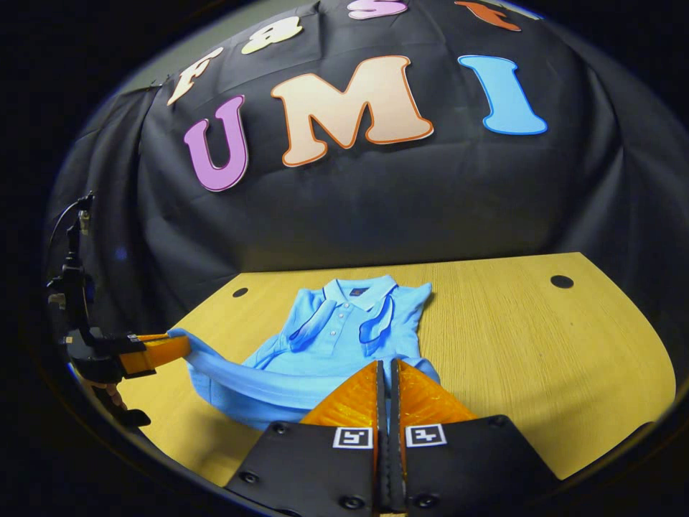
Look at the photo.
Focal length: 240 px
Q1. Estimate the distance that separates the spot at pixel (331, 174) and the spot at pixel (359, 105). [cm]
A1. About 19.8 cm, straight-line.

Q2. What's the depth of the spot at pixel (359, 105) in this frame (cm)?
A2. 39.5 cm.

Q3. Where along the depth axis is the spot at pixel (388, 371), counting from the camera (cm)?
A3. Close to 11.9 cm.

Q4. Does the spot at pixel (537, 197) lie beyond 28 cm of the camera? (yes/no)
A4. Yes.

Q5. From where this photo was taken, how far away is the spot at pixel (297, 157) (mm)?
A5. Close to 489 mm.

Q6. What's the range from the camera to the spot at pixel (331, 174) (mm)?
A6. I'd say 499 mm.

